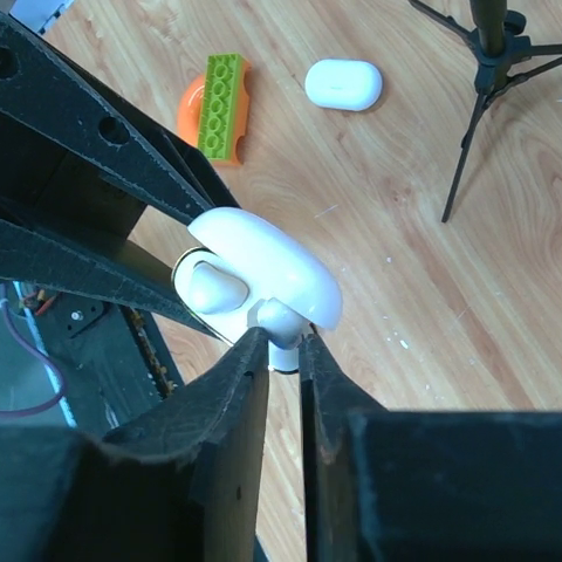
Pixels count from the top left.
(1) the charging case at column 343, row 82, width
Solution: 4.0 cm
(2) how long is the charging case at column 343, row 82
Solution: 6.6 cm
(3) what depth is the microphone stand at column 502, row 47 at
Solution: 31.2 cm
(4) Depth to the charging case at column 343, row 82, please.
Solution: 41.6 cm
